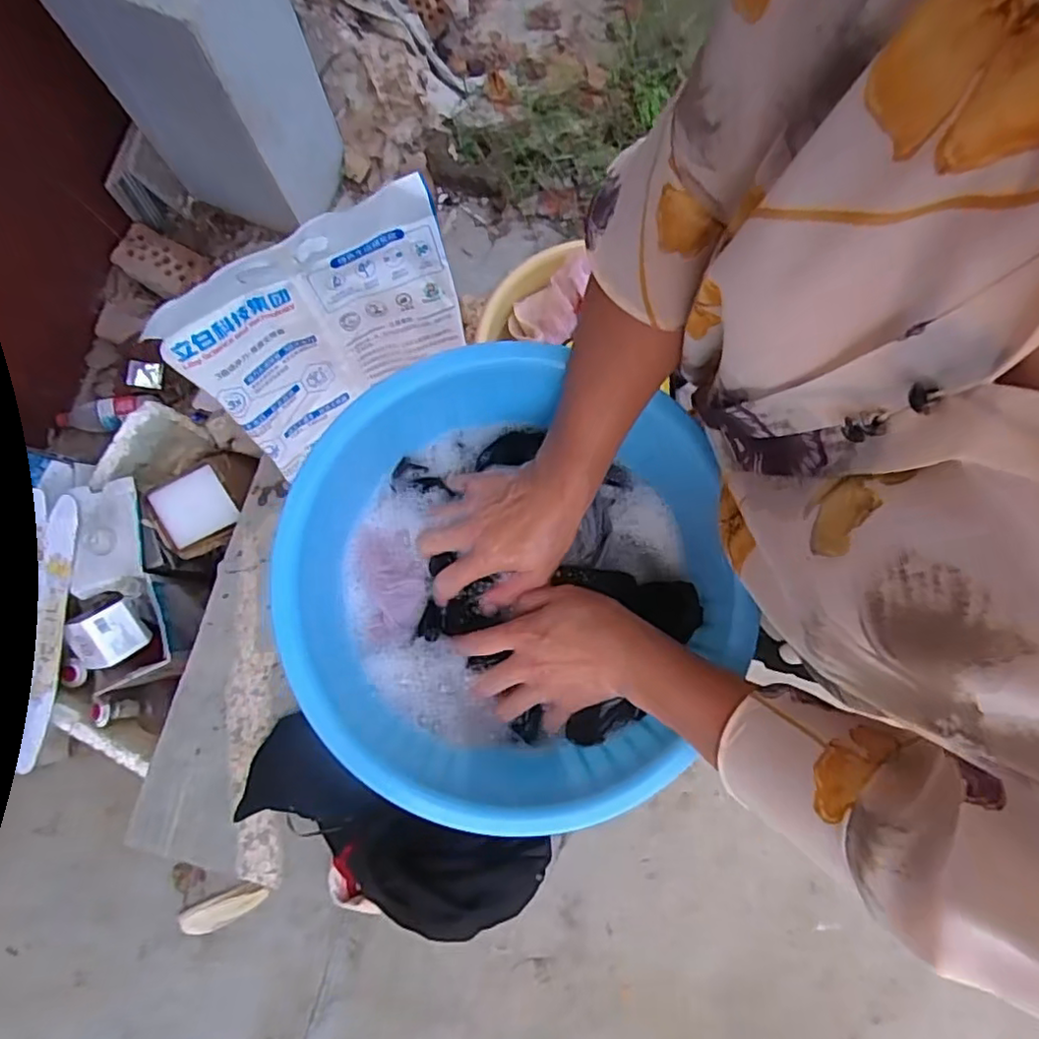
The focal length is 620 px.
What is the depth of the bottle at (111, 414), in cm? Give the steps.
Edge pixels: (57, 417), (154, 399)
Physical span ≈ 22.3 cm
Span in pixels = √((154 − 57)² + (417 − 399)²) = 99 px
Distance = focal length × physical span ÷ span in pixels = 620 × 22.3 ÷ 99 = 139.7 cm
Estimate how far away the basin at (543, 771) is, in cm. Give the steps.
Edge pixels: (513, 343), (513, 838)
Physical span ≈ 39.0 cm
Span in pixels = 838 − 343 = 495 px
Distance = focal length × physical span ÷ span in pixels = 620 × 39.0 ÷ 495 = 48.8 cm
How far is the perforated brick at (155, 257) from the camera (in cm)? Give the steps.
Edge pixels: (123, 236), (197, 285)
Physical span ≈ 20.4 cm
Span in pixels = √((197 − 123)² + (285 − 236)²) = 89 px
Distance = focal length × physical span ÷ span in pixels = 620 × 20.4 ÷ 89 = 142.1 cm
